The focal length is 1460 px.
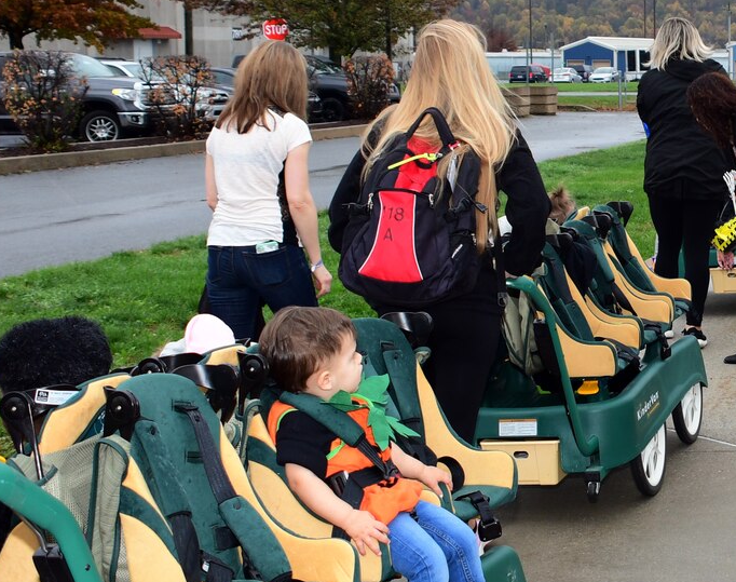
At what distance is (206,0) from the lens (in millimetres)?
47079

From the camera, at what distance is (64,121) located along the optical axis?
24607mm

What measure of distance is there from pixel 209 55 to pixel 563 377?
75.5 meters

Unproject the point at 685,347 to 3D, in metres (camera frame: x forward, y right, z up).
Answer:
(6.73, 1.48, -0.26)

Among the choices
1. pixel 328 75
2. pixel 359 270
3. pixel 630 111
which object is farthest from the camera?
pixel 630 111

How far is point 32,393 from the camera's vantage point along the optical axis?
3.11 meters

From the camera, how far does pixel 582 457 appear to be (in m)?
5.64

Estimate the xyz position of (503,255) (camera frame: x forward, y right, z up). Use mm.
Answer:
(5231, 486, 128)

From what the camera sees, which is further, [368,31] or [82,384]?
[368,31]

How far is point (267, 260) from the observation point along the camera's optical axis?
256 inches

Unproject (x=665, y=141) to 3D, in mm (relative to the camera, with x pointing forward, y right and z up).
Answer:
(8819, 1811, 910)

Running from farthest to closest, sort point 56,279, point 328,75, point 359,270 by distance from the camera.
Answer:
point 328,75 → point 56,279 → point 359,270

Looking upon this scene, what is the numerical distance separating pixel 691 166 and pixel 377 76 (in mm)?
27903

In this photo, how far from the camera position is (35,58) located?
2436 centimetres

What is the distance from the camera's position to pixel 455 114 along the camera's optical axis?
499cm

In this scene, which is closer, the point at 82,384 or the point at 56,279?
the point at 82,384

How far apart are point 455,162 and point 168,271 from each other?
703cm

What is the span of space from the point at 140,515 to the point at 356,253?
2125 millimetres

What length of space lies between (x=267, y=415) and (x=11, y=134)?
27794mm

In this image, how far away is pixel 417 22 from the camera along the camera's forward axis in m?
41.9

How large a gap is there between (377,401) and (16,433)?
1.11 metres

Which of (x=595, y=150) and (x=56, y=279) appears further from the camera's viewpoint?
(x=595, y=150)

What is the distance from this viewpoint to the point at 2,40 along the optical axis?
2080 inches
